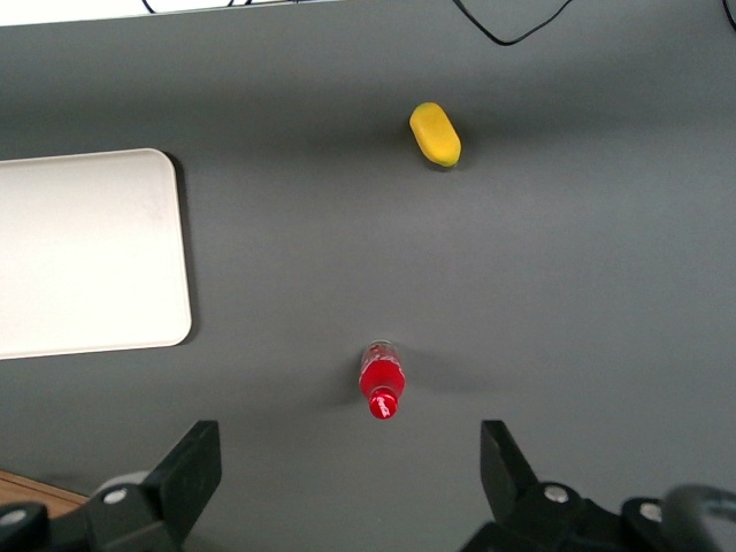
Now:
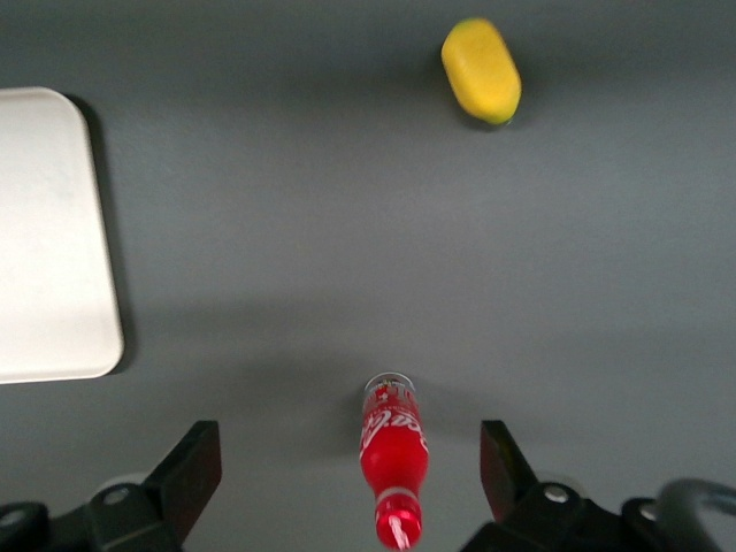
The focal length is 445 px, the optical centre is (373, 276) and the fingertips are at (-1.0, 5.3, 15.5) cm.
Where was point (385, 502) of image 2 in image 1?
[374, 392]
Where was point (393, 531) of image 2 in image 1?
[379, 404]
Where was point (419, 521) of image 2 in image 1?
[396, 404]
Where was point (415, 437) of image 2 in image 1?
[396, 367]
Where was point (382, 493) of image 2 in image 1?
[373, 389]
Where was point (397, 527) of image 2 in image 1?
[382, 402]
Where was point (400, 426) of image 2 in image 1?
[386, 360]
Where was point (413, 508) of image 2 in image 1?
[392, 396]
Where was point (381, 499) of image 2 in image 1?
[372, 392]
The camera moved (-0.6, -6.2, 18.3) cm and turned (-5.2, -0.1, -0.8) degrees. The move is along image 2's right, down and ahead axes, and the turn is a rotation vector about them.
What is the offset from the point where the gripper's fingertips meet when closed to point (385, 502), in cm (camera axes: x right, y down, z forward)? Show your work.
Match in image 1: (374, 392)
Lens distortion: small
Without the rotation = (374, 392) rotated by (5.2, 0.1, 0.8) degrees = (373, 350)
Shift in y = 350 − 502 = -152 px
Pixels from centre = 350 − 276 = 74 px
Depth = (focal length × move down − pixels from centre × move ahead) ÷ shift = (445 × (-6.2) − 74 × 18.3) ÷ (-152) = (-2759 − 1354.2) ÷ (-152) = -4113.2 ÷ (-152) = 27.1 cm
Right of the camera ≈ 0.7 cm
Down from the camera ≈ 14.0 cm
Offset = (right, down, depth) − fingertips = (0.7, 14.0, 27.1) − (-1.0, 5.3, 15.5) = (1.7, 8.7, 11.6) cm
If I closed now, would that point be between the fingertips? no
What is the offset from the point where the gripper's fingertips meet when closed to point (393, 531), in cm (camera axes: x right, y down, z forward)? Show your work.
Match in image 1: (379, 404)
Lens distortion: small
Without the rotation = (379, 404) rotated by (5.2, 0.1, 0.8) degrees = (378, 361)
Shift in y = 361 − 531 = -170 px
Pixels from centre = 361 − 276 = 85 px
Depth = (focal length × move down − pixels from centre × move ahead) ÷ shift = (445 × (-6.2) − 85 × 18.3) ÷ (-170) = (-2759 − 1555.5) ÷ (-170) = -4314.5 ÷ (-170) = 25.4 cm
Right of the camera ≈ 1.2 cm
Down from the camera ≈ 14.8 cm
Offset = (right, down, depth) − fingertips = (1.2, 14.8, 25.4) − (-1.0, 5.3, 15.5) = (2.2, 9.5, 9.9) cm
If I closed now, would that point be between the fingertips? no
